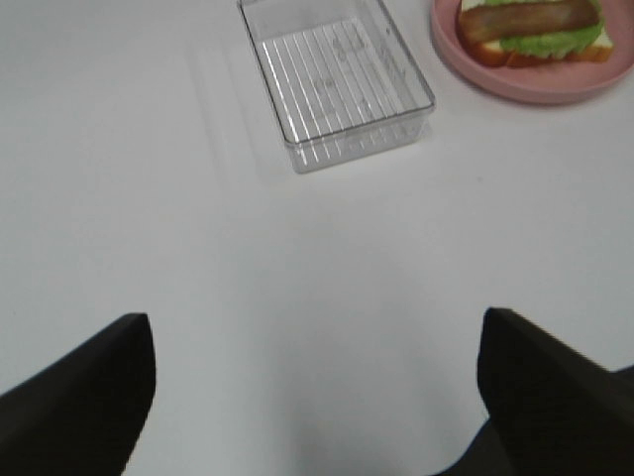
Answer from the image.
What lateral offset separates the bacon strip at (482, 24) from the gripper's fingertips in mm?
168 mm right.

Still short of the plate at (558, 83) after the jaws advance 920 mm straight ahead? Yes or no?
No.

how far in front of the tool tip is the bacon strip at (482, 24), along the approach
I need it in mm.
407 mm.

